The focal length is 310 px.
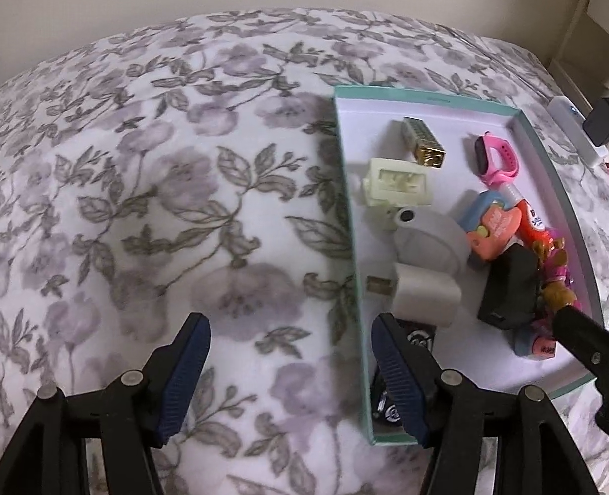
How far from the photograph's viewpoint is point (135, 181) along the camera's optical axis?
25.2 cm

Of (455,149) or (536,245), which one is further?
(455,149)

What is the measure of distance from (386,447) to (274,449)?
73 mm

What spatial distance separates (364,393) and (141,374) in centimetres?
13.2

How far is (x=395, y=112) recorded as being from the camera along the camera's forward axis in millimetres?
284

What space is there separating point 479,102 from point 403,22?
24.5 cm

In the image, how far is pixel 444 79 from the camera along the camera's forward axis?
1.062 ft

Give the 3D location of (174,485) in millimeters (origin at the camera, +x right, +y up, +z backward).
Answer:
(-86, -165, -149)

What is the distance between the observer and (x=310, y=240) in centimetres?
22.9

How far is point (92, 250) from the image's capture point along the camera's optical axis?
0.22 m

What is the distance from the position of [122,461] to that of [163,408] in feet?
0.07

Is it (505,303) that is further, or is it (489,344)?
(489,344)

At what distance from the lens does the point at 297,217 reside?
0.777ft

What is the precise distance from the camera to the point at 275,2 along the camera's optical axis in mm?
397

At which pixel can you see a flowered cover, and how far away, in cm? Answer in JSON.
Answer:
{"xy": [141, 206], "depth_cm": 24.1}

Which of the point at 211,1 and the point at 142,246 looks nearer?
the point at 142,246

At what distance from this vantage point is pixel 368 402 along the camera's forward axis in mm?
159

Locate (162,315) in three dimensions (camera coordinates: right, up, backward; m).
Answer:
(-0.103, -0.050, -0.203)
